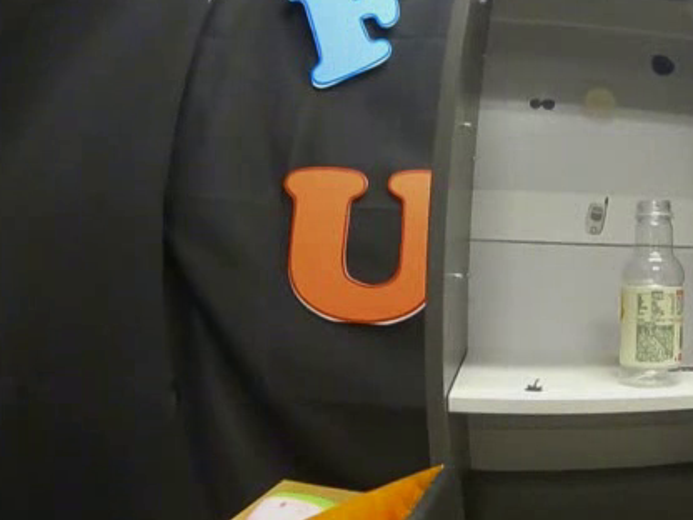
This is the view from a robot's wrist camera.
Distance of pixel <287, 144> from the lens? 101.7cm
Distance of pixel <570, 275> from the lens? 66.6cm
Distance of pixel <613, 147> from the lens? 65.2cm
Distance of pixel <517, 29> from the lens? 69.9cm
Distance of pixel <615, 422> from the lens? 64.3cm
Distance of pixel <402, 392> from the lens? 92.2cm
